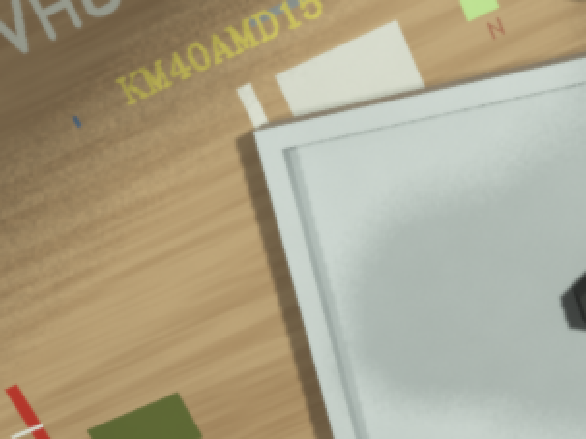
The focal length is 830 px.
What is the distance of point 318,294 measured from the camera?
0.21 meters

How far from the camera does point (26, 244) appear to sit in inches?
9.11

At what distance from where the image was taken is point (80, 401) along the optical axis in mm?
241

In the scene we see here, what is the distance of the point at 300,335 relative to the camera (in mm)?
230
